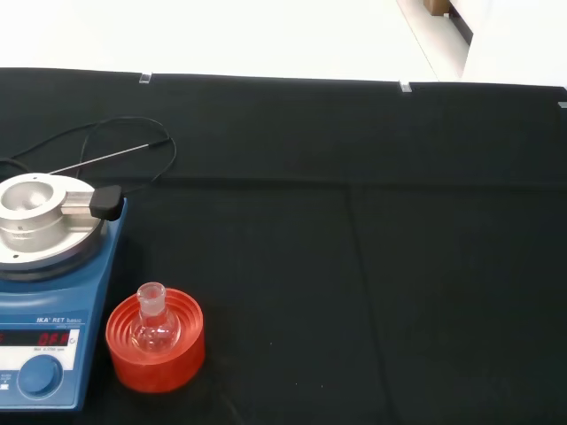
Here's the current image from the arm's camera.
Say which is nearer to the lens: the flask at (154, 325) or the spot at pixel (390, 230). The flask at (154, 325).
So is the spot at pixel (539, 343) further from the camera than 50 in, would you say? Nope.
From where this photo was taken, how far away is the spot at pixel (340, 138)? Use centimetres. Approx. 92.2 cm.
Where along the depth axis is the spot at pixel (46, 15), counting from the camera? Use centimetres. Approx. 295.0 cm.
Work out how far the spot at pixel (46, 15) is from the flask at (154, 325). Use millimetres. Approx. 2926 mm.
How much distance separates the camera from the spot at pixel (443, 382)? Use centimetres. Approx. 57.2 cm.
